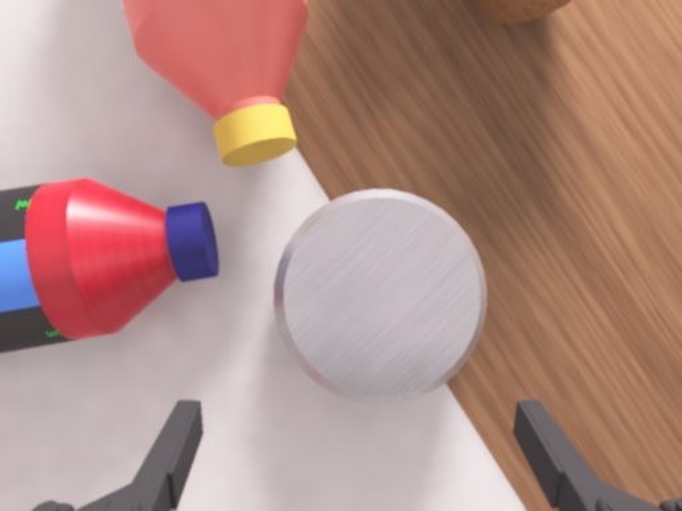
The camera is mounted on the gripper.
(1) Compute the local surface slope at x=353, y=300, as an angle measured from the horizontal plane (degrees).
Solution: 0 degrees
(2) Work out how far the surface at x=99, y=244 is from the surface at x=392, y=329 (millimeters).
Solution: 109 mm
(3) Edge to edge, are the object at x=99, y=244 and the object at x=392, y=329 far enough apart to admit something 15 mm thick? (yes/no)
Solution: yes
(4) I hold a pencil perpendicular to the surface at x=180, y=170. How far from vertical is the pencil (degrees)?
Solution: 0 degrees
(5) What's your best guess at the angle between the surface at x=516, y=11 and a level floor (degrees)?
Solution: 76 degrees
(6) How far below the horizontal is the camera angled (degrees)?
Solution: 84 degrees
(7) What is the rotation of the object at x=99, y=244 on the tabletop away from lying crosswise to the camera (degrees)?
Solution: 10 degrees
